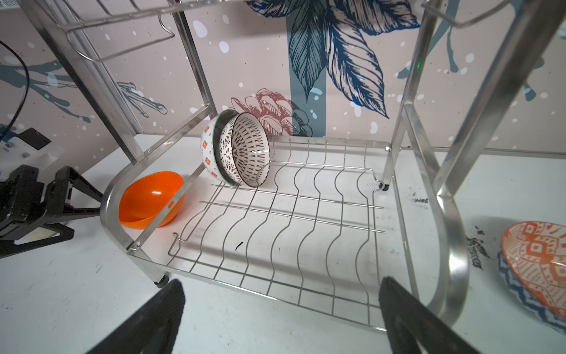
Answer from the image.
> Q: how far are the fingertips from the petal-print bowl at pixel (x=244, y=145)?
approximately 29.8 centimeters
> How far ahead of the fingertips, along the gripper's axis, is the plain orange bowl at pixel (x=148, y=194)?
approximately 25.6 centimeters
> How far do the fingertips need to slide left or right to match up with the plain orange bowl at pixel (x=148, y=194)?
24.6 centimeters left
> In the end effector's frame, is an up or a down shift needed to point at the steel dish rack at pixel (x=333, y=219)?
down
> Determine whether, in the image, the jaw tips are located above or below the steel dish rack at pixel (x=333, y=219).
below
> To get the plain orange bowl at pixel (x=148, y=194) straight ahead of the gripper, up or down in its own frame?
down
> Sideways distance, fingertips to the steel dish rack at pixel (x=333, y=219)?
8.8 centimeters right
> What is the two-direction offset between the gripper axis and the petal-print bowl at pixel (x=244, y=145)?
6.5 centimeters left, then 3.3 centimeters down
